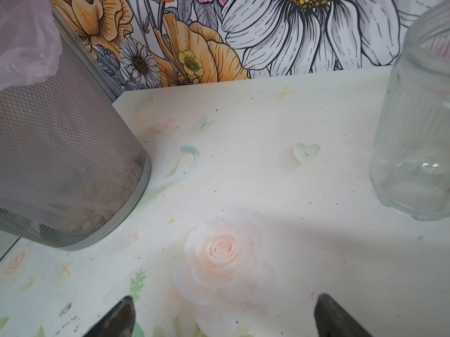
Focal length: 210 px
Which way and how far, horizontally and vertically, to line the fingers up with the jar @ (447, 156)? (in centimeters) -> 13.1 cm right, 4.9 cm up
Question for the scene: gripper goes 10 cm ahead in its facing direction — is the jar @ (447, 156) still beyond it? True or false? -> false
